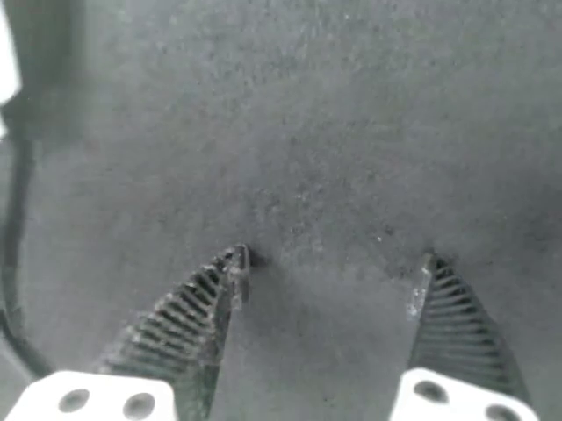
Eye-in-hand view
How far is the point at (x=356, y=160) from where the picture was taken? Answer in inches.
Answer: Approx. 4 in
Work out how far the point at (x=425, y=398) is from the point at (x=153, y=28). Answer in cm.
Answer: Approx. 10 cm
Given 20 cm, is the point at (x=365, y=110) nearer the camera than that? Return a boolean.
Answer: True
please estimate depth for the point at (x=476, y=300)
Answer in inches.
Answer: Approx. 4 in
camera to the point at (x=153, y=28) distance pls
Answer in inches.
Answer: Approx. 4 in
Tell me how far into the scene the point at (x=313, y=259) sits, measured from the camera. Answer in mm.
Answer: Approx. 121 mm
